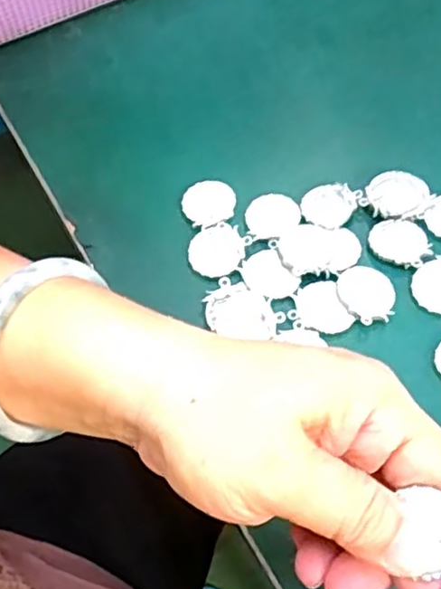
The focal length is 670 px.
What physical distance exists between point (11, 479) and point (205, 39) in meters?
0.324

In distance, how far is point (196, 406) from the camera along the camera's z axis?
193mm

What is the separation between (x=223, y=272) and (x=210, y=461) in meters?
0.160

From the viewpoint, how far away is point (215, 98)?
39.9cm

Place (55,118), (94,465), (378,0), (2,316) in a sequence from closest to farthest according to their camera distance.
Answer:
(2,316)
(55,118)
(378,0)
(94,465)

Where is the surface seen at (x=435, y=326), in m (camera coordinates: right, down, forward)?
(0.102, 0.015, 0.321)

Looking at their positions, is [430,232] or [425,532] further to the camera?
[430,232]

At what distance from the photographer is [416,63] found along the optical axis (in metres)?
0.415

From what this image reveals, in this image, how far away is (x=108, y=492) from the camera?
490 mm

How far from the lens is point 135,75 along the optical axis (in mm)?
418

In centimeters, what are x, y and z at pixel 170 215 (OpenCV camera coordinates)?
(-2.6, -4.1, 35.7)

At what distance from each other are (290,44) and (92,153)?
14.1cm

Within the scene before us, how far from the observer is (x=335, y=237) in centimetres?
34.4

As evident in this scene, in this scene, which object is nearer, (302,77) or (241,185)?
(241,185)

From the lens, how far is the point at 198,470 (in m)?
0.189

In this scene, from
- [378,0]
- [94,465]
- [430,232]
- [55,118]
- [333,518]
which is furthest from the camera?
[94,465]

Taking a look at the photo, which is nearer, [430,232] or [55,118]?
[430,232]

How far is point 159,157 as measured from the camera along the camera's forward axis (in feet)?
1.249

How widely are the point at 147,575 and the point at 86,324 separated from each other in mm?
330

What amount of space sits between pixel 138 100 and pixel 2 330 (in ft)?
0.736

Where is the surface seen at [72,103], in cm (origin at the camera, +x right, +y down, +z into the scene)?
(-8.7, -11.2, 40.4)

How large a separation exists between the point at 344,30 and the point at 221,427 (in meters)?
0.323

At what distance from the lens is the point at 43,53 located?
42.8 cm
